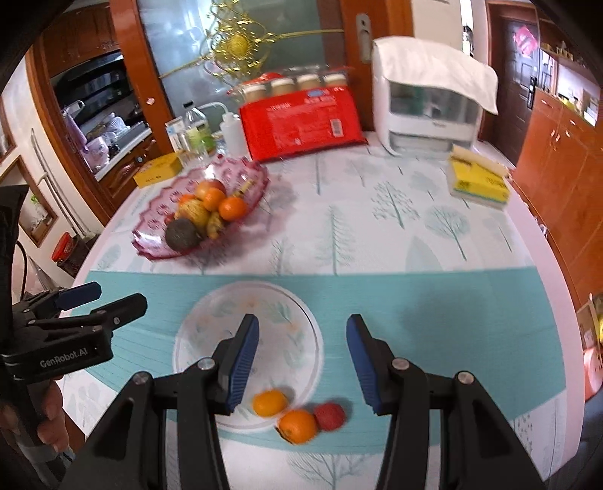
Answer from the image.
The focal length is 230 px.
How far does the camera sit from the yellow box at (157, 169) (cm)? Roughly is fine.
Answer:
58 cm.
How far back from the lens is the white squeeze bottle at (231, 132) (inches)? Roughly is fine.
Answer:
21 in.
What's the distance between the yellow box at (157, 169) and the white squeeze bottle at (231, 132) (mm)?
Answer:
268 mm.
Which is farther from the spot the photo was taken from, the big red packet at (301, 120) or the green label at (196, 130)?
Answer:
The green label.
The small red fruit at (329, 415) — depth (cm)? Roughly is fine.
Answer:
18 cm.
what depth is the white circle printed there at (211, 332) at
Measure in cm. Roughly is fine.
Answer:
28 cm.
